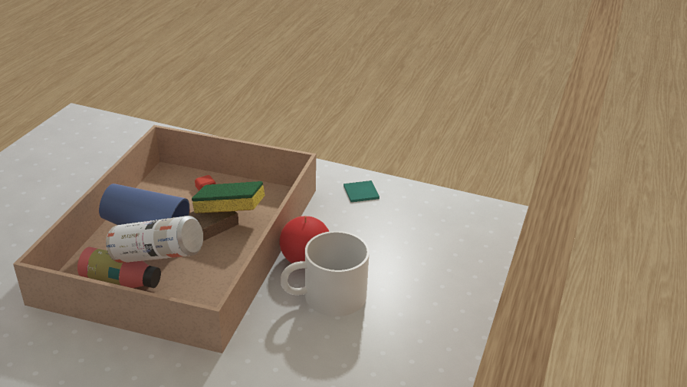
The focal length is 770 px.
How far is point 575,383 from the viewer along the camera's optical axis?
7.280 feet

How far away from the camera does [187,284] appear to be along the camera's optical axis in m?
1.125

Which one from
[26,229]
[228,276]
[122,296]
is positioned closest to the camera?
[122,296]

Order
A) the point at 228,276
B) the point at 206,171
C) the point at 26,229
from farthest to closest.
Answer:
1. the point at 206,171
2. the point at 26,229
3. the point at 228,276

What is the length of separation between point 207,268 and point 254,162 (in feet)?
0.815

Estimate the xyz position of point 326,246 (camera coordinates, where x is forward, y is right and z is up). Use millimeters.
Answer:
(1119, -25, -77)

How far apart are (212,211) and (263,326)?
230 mm

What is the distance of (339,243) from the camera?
1119mm

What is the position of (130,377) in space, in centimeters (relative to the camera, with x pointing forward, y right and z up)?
(98.2, -27.0, -23.3)

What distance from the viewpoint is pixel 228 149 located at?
133.4 centimetres

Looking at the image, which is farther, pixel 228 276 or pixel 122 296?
pixel 228 276

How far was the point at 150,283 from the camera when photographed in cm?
108.8

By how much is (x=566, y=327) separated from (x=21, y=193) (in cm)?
170.8

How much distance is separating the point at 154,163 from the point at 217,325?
18.75 inches

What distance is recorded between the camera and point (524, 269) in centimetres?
28.0

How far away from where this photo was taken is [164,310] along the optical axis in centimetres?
100.6

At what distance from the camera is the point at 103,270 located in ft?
3.587

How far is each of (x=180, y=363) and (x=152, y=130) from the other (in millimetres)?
492

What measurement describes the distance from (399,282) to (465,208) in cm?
22.7

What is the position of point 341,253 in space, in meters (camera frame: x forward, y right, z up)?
(1.129, -0.003, -0.088)

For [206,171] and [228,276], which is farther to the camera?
[206,171]

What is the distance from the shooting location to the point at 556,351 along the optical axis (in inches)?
91.39

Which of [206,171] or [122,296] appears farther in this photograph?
[206,171]
